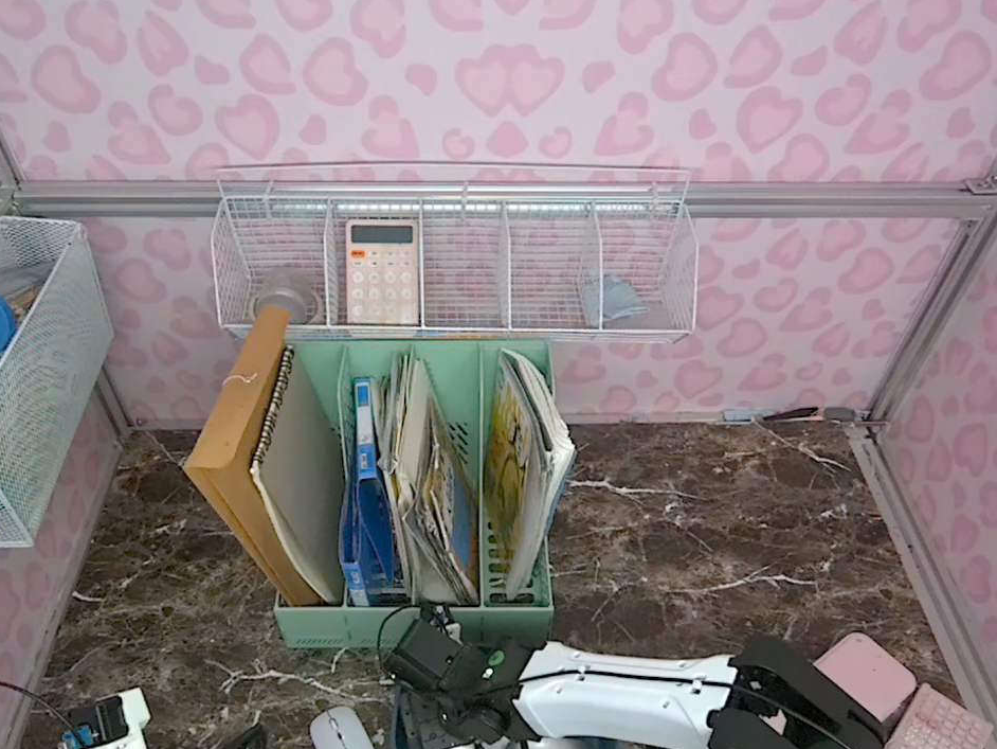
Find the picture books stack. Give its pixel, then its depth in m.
(419, 440), 0.896 m
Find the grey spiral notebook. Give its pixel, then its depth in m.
(300, 495), 0.858 m
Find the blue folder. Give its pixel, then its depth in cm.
(368, 540), 95.2 cm
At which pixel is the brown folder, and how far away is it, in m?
(219, 464), 0.737 m
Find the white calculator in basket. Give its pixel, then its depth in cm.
(382, 254), 95.3 cm
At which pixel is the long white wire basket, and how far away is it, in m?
(427, 249), 1.005 m
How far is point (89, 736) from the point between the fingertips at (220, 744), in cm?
14.2
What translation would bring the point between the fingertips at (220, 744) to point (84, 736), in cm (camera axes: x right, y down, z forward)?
-6.0, -4.6, -12.5
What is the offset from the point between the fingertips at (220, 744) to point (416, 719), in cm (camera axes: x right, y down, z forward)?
16.4, 1.7, 13.0
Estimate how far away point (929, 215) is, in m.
1.002
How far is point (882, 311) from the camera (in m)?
1.128
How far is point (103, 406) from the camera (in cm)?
120.2
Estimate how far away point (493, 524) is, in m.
1.087
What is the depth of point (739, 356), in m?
1.181
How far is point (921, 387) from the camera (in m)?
1.177
